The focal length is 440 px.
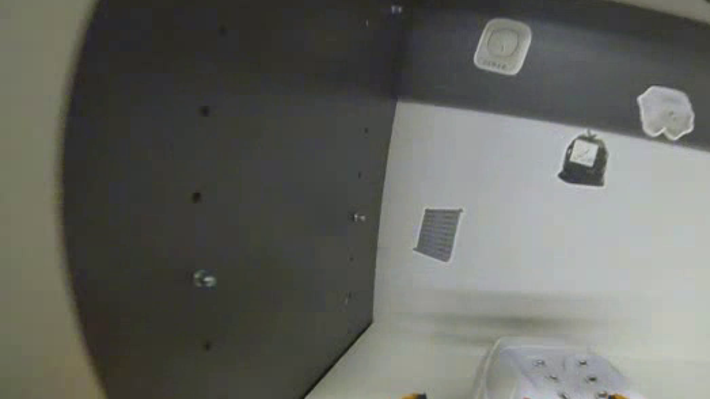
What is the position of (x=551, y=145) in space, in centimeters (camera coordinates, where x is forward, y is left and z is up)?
(28.1, -13.6, 4.5)

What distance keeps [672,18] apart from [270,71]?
0.931ft

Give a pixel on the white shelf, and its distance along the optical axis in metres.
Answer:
[413, 363], 0.290 metres

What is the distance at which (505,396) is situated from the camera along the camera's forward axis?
191mm

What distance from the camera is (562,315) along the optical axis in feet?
0.960

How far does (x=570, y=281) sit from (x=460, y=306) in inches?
3.51

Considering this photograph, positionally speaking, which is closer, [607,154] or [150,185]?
[150,185]

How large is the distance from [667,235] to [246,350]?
0.952 ft

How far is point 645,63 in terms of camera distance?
0.246 meters

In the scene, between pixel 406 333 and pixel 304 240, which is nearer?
pixel 304 240

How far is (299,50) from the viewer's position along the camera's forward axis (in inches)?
7.25

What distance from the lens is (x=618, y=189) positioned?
0.265 meters

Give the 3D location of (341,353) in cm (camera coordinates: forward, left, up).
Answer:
(29.6, 1.6, -12.3)

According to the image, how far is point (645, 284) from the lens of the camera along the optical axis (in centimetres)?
26.4

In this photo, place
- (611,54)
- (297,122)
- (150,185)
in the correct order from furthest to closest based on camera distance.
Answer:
(611,54), (297,122), (150,185)

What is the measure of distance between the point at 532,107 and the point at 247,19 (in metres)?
0.216

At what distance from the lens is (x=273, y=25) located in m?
0.160

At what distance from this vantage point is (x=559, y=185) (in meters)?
0.282
